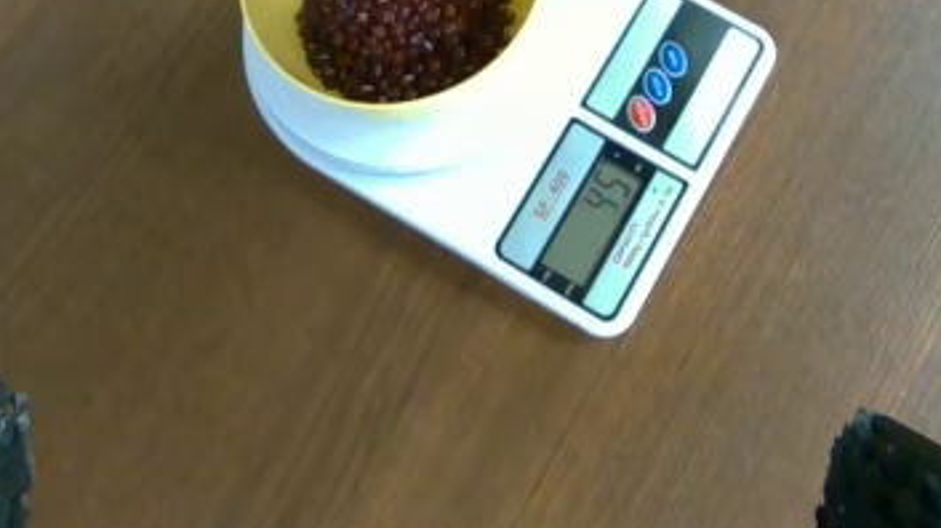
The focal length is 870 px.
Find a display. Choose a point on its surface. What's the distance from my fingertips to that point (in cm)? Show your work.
Where the fingertips would meet: at (433, 454), depth ~ 9.5 cm
Display: at (574, 254), depth ~ 35.3 cm
Forward = object depth - fingertip depth = 35.3 - 9.5 = 25.8 cm
Right of the fingertips ~ 5.5 cm
Down from the fingertips ~ 1.0 cm
Straight-line distance = sqrt(forward**2 + right**2 + down**2) = sqrt(25.8**2 + 5.5**2 + 1.0**2) = 26.4 cm
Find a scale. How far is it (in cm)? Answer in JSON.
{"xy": [550, 185], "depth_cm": 36.1}
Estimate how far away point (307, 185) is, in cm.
39.7
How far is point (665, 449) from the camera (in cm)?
34.3
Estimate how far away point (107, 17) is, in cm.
43.9
